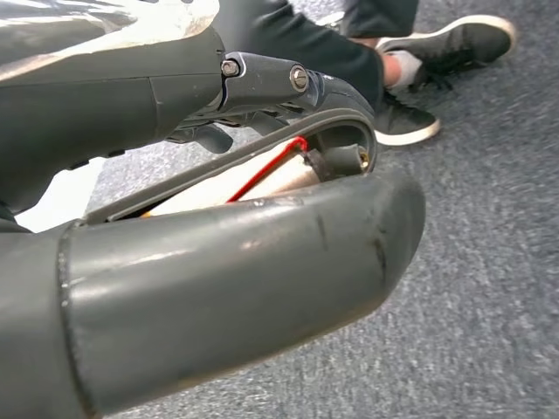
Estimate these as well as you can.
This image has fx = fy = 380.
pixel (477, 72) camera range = 78.9 cm
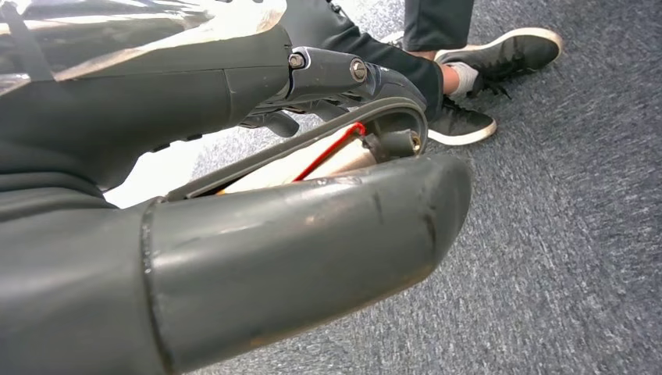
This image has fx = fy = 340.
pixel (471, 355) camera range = 56.5 cm
